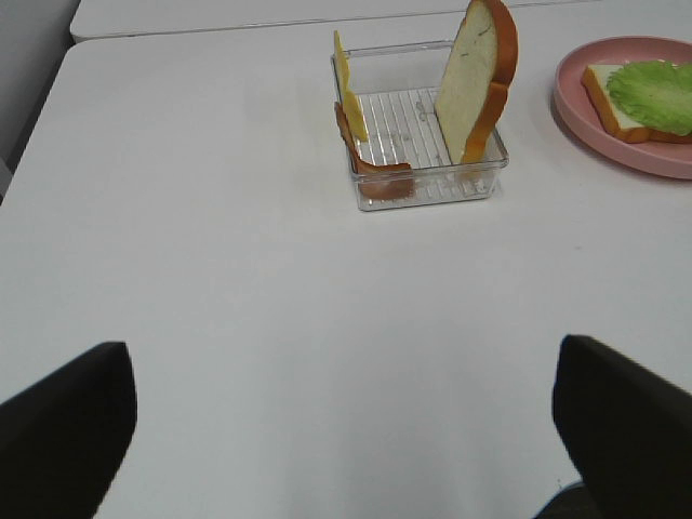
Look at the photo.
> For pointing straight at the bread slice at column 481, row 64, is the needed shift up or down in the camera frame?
up
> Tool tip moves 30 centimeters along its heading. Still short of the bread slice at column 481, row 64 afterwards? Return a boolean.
True
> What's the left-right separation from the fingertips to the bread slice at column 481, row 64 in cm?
12.0 right
